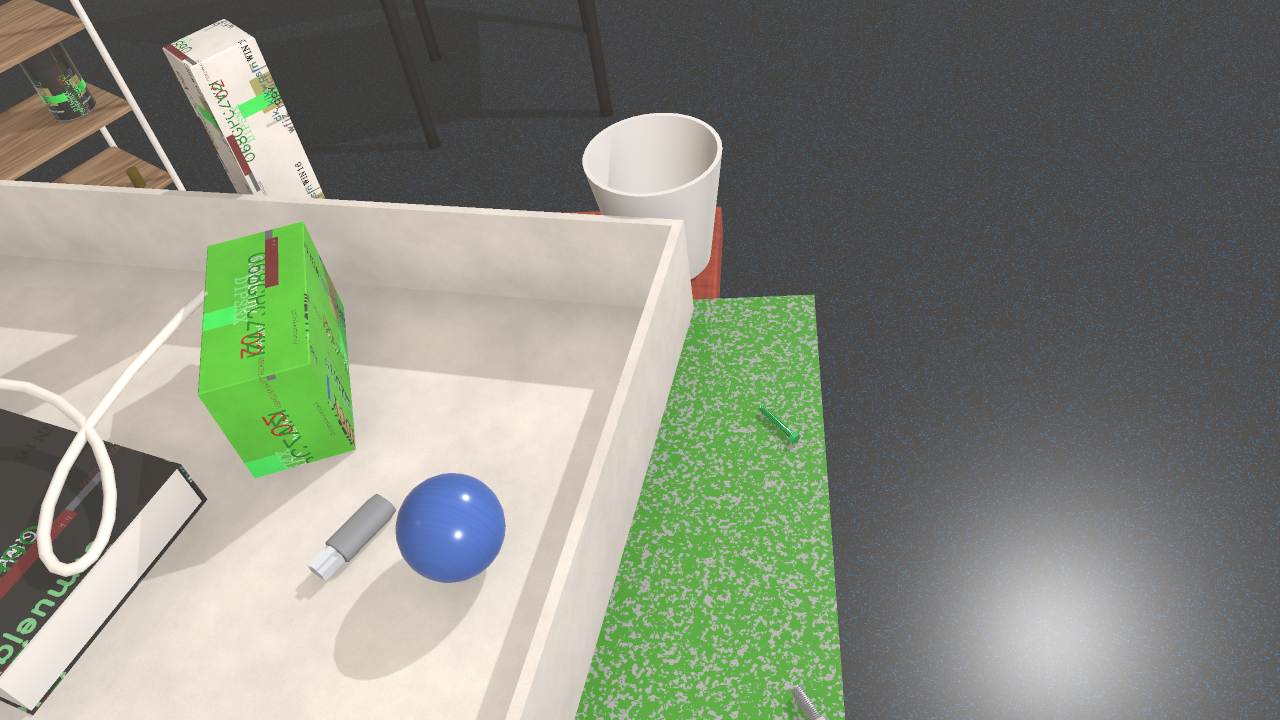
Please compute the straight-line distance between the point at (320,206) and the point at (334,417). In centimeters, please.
16.2 cm.
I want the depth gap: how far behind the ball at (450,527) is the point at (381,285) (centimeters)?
21.3 cm.
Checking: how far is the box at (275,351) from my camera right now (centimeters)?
55.4 cm.
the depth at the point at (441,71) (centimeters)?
235.8 cm.
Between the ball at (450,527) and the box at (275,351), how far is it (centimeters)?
15.5 cm.
